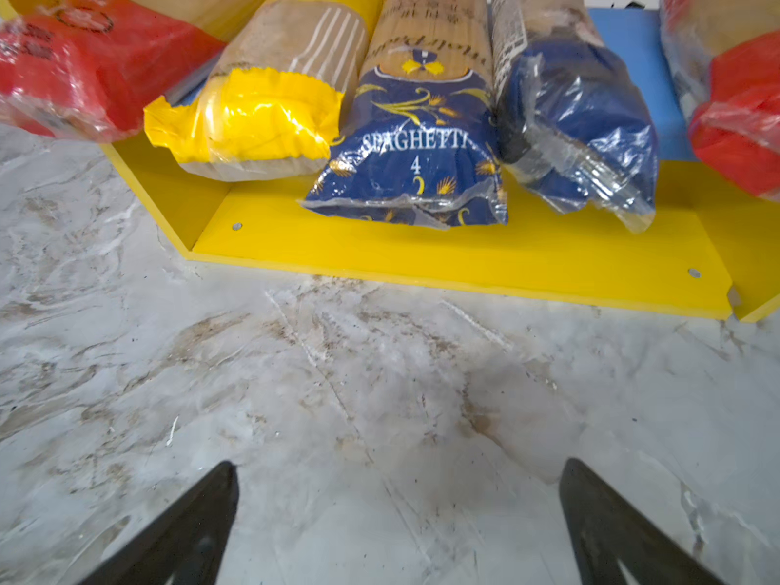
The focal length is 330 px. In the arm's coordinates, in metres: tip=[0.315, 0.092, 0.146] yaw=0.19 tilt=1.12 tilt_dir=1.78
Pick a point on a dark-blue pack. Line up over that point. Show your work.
Dark-blue pack: at (577, 137)
Going straight down, the gripper lands at: (404, 520)
Gap right in the image ~ 0.071 m
Gap up in the image ~ 0.101 m
Image right, in the arm's axes = (cos(yaw), sin(yaw)) = (cos(0.19), sin(0.19)) = (0.982, 0.189)
Image up, in the arm's axes = (-sin(yaw), cos(yaw)) = (-0.189, 0.982)
Move = gap right * image right + gap up * image up = 0.071 * (0.982, 0.189) + 0.101 * (-0.189, 0.982) = (0.051, 0.113) m
Goal = tip + move = (0.315, 0.092) + (0.051, 0.113) = (0.366, 0.205) m
Length of the move = sqrt(0.051**2 + 0.113**2) = 0.124 m
Lined up to begin with (within 0.02 m)? 0.124 >= 0.02, so no
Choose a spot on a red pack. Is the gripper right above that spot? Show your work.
Red pack: at (67, 71)
Going straight down, the gripper lands at: (404, 520)
Gap right in the image ~ -0.144 m
Gap up in the image ~ 0.145 m
Image right, in the arm's axes = (cos(yaw), sin(yaw)) = (cos(0.19), sin(0.19)) = (0.982, 0.189)
Image up, in the arm's axes = (-sin(yaw), cos(yaw)) = (-0.189, 0.982)
Move = gap right * image right + gap up * image up = -0.144 * (0.982, 0.189) + 0.145 * (-0.189, 0.982) = (-0.169, 0.115) m
Goal = tip + move = (0.315, 0.092) + (-0.169, 0.115) = (0.146, 0.207) m
Length of the move = sqrt((-0.169)**2 + 0.115**2) = 0.204 m
Lined up (within 0.02 m)? 0.204 >= 0.02, so no
